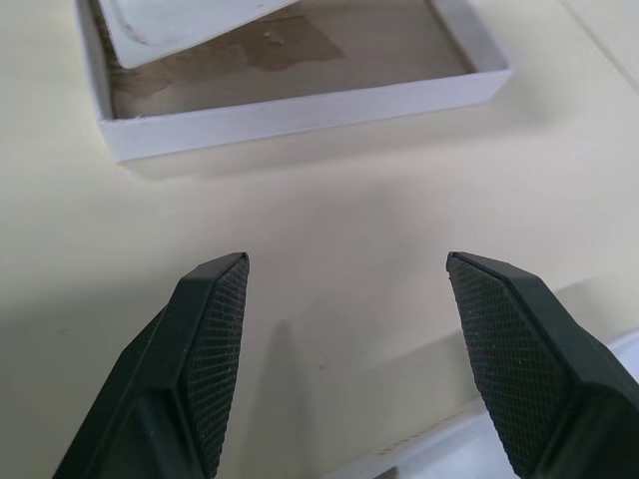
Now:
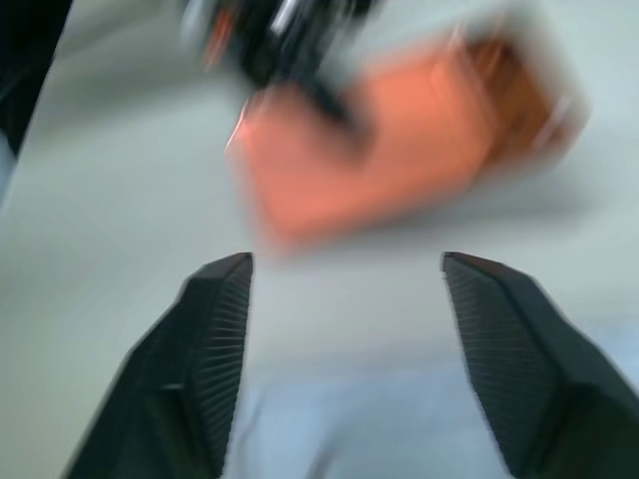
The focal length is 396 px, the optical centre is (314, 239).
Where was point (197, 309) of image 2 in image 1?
on the gripper
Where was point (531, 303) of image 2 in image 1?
on the gripper
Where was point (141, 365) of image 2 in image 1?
on the gripper
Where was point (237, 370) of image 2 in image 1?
on the gripper
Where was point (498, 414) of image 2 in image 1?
on the gripper
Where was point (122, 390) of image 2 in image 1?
on the gripper
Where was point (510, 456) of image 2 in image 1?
on the gripper
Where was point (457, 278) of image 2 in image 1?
on the gripper
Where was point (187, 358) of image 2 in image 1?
on the gripper
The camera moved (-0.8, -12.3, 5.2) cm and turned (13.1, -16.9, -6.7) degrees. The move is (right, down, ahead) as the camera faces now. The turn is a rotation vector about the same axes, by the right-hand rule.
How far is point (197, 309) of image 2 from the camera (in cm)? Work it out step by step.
Same point in image 1: it moves with the camera, so can't triangulate
Depth ≈ 7.0 cm
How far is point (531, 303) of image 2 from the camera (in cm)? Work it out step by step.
Same point in image 1: it moves with the camera, so can't triangulate
Depth ≈ 6.9 cm
